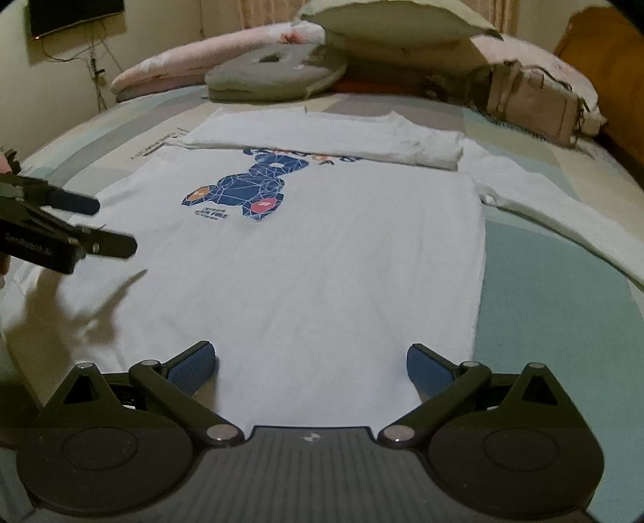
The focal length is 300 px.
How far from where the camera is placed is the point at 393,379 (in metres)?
0.13

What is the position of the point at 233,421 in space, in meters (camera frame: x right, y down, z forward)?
(-0.035, 0.066, 0.122)

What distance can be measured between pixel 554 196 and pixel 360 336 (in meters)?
0.30

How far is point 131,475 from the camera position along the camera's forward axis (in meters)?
0.04

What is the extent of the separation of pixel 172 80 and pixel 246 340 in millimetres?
1193

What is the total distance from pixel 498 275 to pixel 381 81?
0.69 metres

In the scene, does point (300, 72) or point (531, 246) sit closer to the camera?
point (531, 246)

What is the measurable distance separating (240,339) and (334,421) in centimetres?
6.5

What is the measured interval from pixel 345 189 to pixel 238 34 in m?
0.86

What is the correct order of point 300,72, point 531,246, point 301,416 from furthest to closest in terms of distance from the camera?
point 300,72 → point 531,246 → point 301,416

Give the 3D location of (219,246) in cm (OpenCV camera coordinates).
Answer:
(-6.6, -2.1, 20.7)

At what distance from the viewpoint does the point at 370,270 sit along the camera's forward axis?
0.18 m

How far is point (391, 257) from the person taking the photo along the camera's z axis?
0.19 metres

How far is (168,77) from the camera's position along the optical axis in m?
0.88

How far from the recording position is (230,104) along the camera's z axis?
0.55m

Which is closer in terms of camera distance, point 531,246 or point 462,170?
point 531,246

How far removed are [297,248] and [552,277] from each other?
190mm

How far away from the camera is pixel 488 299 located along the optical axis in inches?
6.29

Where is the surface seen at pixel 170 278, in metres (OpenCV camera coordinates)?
(-0.096, 0.002, 0.188)

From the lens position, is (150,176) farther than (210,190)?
Yes

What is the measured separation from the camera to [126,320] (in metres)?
0.16

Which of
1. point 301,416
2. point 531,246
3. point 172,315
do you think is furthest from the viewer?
point 531,246

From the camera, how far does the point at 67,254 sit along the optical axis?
0.12 m
